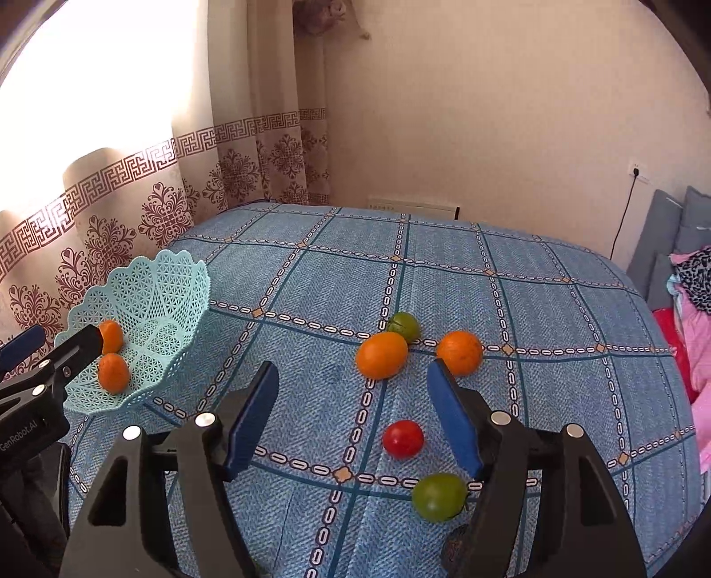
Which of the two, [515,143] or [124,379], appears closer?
[124,379]

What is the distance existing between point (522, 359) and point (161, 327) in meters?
0.377

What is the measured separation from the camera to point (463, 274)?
0.324 meters

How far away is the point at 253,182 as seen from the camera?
0.631 metres

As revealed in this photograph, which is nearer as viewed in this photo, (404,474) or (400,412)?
(404,474)

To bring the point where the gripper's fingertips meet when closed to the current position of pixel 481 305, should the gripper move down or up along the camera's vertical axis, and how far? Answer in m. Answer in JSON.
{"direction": "up", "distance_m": 0.024}

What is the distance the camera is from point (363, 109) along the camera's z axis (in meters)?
0.937

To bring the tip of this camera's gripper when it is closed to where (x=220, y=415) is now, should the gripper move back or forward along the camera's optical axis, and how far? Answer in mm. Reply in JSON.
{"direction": "back", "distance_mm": 55}

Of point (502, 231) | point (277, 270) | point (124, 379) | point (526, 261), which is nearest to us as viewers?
point (124, 379)

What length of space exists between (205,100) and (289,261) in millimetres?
431

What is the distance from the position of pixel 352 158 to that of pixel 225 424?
1192 mm

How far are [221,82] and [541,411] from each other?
0.768m

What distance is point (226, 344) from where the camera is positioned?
9.55 inches

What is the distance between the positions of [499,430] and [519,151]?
1.206 meters

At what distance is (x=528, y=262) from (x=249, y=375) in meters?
0.390

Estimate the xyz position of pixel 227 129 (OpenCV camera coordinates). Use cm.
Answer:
(-30.1, -39.3, 52.2)

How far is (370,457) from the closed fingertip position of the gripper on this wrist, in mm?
88

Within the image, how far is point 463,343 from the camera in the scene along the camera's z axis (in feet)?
0.665

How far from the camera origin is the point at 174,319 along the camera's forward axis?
0.261m

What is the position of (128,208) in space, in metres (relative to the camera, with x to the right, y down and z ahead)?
(-0.411, -0.155, 0.358)

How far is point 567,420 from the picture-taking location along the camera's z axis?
6.43 inches

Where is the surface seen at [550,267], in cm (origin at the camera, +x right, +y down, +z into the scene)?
(29.4, -3.9, 33.0)

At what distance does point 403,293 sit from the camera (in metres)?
0.295

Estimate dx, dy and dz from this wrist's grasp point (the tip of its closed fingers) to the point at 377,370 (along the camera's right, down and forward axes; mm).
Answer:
(18, 23, 76)

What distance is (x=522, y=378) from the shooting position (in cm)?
20.6

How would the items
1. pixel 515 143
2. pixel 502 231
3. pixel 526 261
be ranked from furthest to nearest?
1. pixel 515 143
2. pixel 502 231
3. pixel 526 261

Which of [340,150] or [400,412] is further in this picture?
[340,150]
